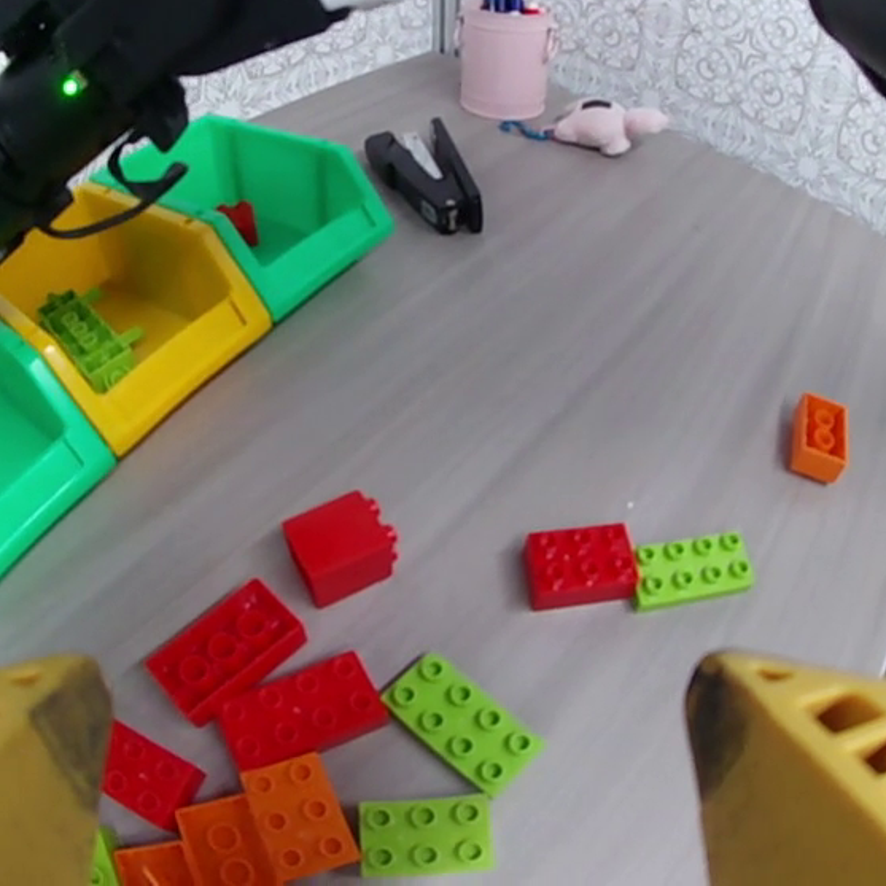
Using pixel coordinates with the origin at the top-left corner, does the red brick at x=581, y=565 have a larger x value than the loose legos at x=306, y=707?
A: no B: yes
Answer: B: yes
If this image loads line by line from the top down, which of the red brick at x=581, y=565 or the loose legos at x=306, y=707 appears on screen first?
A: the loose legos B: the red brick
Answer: B: the red brick
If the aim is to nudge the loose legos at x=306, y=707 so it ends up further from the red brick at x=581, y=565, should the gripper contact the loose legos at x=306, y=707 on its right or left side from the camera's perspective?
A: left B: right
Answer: B: right
